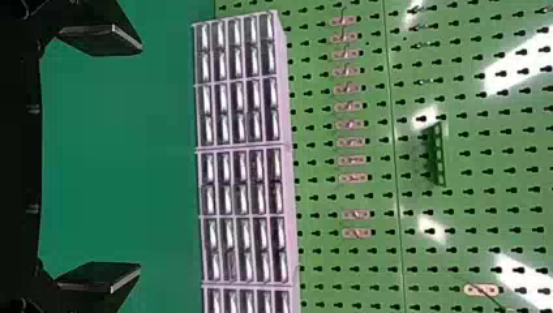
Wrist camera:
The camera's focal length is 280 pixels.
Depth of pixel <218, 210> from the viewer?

68.1cm.

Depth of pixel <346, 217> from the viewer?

77.4cm.

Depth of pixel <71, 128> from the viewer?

41.2cm.

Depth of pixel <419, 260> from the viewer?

73.6cm.

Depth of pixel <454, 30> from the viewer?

73.9cm.

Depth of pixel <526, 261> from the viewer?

68.9cm.

